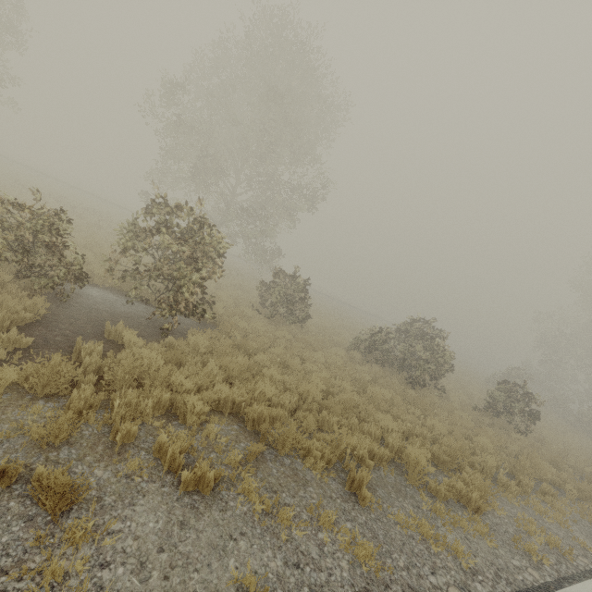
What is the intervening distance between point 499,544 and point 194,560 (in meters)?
5.70

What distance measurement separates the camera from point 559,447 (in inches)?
547

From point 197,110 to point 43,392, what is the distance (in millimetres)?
22546

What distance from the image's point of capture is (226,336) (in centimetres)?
968

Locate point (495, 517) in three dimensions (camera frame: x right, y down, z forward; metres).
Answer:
(4.25, 4.72, 6.31)

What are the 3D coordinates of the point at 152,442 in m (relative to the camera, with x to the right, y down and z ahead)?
(-2.04, 2.08, 4.20)

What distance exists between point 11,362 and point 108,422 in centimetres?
219

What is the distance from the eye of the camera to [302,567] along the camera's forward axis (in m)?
3.41

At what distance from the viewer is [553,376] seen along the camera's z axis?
32.4 meters

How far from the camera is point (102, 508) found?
3080mm

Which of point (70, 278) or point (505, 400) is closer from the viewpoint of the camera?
point (70, 278)

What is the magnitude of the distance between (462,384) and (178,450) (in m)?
21.1

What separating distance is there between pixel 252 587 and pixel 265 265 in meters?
25.7

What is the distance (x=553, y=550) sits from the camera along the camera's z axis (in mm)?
6055

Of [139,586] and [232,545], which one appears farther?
[232,545]

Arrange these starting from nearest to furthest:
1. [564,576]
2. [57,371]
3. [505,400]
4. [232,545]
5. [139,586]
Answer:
[139,586] → [232,545] → [57,371] → [564,576] → [505,400]

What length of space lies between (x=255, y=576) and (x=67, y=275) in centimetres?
758

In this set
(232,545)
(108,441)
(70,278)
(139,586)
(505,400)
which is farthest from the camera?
(505,400)

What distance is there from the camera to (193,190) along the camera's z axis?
2661 cm

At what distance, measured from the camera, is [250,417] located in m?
5.57

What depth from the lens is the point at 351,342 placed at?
51.4 ft

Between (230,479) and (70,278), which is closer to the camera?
(230,479)
